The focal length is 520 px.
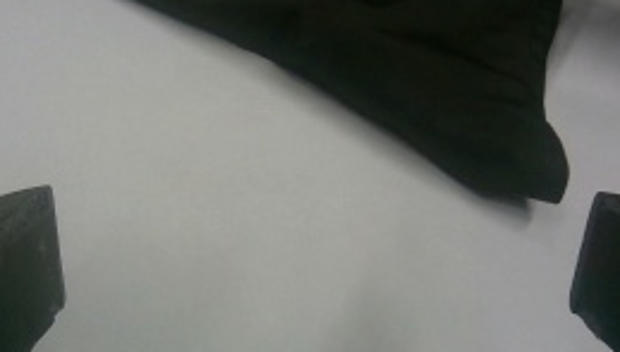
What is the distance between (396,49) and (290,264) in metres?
0.126

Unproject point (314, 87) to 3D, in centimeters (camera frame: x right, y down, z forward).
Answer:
(0.2, -4.1, 24.4)

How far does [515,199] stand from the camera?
0.734ft

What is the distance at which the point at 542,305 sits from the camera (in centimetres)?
19.1

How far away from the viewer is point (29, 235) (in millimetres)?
76

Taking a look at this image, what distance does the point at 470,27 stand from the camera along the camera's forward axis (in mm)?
285

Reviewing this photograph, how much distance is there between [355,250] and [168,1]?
15.7 centimetres

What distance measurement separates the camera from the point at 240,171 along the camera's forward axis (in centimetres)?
19.9

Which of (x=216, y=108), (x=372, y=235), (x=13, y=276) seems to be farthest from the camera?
(x=216, y=108)

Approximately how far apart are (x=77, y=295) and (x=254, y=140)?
0.304 feet

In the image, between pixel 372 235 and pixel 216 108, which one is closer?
pixel 372 235

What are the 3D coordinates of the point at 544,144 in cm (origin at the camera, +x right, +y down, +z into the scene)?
(9.6, -1.3, 22.2)

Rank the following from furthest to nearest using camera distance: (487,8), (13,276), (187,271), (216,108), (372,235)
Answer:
(487,8) → (216,108) → (372,235) → (187,271) → (13,276)

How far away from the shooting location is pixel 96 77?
21.6 centimetres

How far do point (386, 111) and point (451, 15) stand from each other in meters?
0.098

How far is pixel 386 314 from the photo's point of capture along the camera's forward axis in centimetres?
17.3

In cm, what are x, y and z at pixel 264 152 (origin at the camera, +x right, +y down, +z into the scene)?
(-1.9, -0.9, 20.9)

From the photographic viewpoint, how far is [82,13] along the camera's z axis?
24.4cm

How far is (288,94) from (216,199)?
7.1cm

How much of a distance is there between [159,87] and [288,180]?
72 mm

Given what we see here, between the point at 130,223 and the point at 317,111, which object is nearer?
the point at 130,223

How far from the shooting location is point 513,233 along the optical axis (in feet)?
0.691

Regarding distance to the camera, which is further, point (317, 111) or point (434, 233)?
point (317, 111)
